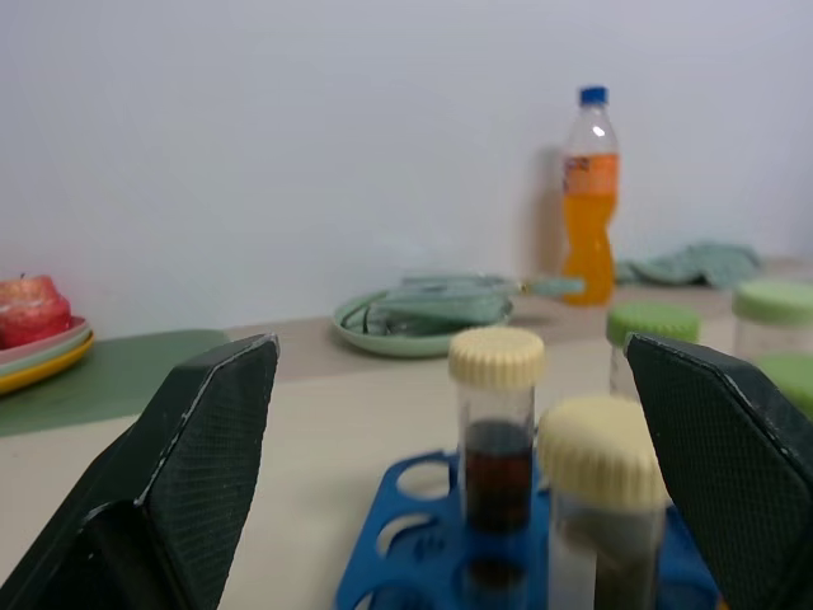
Query: Do you know how wide the pale yellow ribbed cap located at (496,356) is?
Result: 3.2 cm
Query: What distance is the pale yellow ribbed cap located at (496,356) from the camera at?
Result: 16.3 cm
